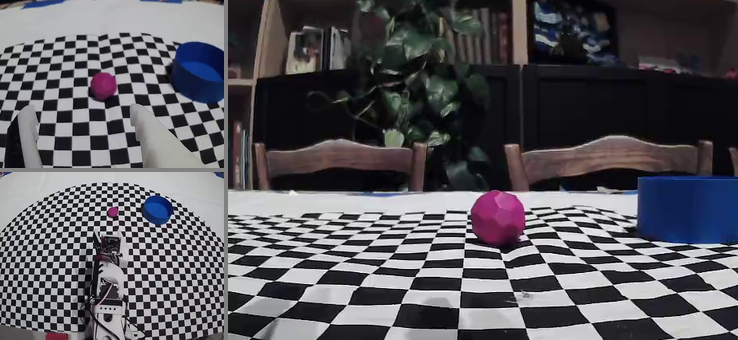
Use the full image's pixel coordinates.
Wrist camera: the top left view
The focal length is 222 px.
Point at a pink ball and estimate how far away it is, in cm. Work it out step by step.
Location: (103, 85)
Opposite edges: (90, 86), (116, 86)
Size in the image = 116 - 90 = 26 px
Physical size ≈ 3.2 cm
Depth = focal length * physical size / size in the image = 222 * 3.2 / 26 = 27.3 cm
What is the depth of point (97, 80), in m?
0.27
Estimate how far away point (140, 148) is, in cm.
22.5
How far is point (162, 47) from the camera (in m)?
0.38
